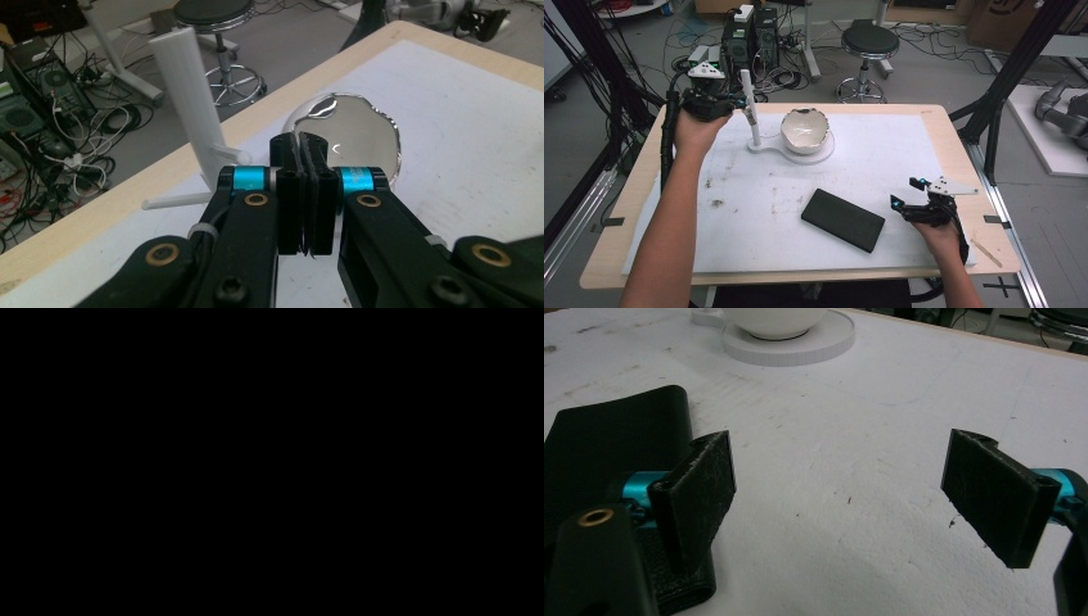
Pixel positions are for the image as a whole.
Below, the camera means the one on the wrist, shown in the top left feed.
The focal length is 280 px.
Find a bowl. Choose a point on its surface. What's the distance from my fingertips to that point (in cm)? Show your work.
Where the fingertips would meet: pixel (296, 172), depth ≈ 11.4 cm
Bowl: pixel (356, 126), depth ≈ 32.8 cm
Ahead = object depth − fingertip depth = 32.8 − 11.4 = 21.4 cm
Right of the fingertips ≈ 8.9 cm
Down from the fingertips ≈ -4.0 cm
Distance = √(ahead² + right² + down²) = √(21.4² + 8.9² + (-4.0)²) = 23.5 cm
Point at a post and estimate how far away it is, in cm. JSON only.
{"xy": [189, 109], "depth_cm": 15.3}
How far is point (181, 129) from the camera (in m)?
1.375
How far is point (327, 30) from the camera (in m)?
1.909
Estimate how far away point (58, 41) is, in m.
1.858
